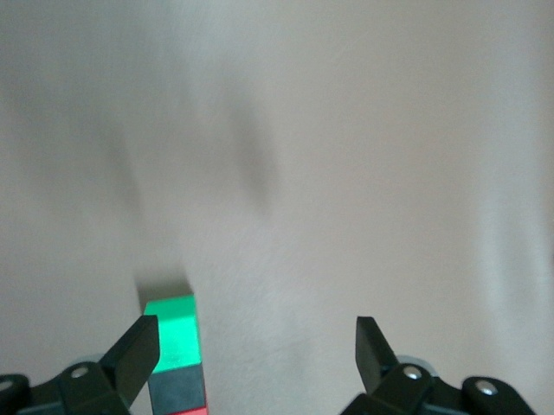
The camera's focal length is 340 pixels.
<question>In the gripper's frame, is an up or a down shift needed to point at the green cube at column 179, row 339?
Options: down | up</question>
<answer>down</answer>
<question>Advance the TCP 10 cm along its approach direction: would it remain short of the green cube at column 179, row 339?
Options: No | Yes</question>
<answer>No</answer>
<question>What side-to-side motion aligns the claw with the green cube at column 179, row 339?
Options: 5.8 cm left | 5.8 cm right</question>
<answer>5.8 cm left</answer>
